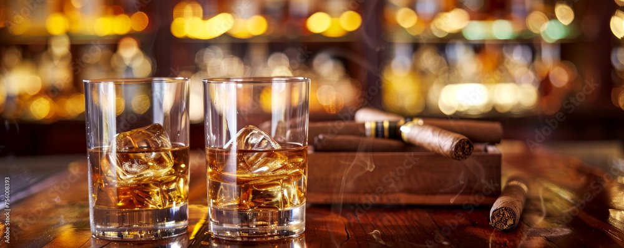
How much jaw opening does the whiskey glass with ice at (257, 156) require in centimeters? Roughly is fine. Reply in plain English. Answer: 8 cm, roughly.
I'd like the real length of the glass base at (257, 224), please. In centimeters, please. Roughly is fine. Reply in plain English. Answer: It comes to about 7 cm.
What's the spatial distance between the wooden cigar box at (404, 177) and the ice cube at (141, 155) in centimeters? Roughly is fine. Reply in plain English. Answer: It comes to 24 cm.
